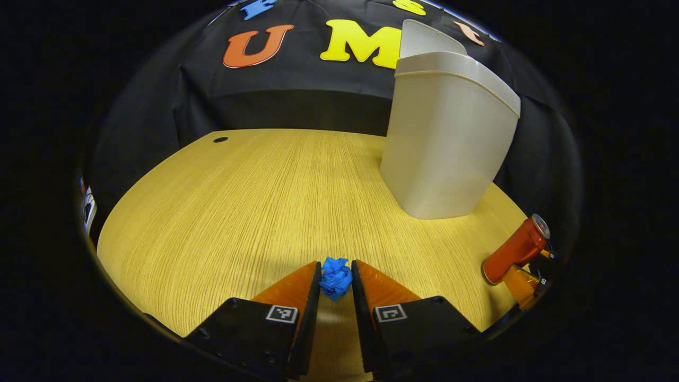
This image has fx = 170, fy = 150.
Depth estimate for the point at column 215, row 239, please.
18.9 centimetres, roughly.
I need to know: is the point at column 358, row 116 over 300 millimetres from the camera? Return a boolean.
true
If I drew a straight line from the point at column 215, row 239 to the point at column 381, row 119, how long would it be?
78.4 centimetres or so.
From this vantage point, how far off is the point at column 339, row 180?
Approximately 35.7 centimetres.
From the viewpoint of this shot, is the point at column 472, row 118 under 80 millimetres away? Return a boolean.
false
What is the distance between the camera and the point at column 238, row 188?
Around 29.7 centimetres.
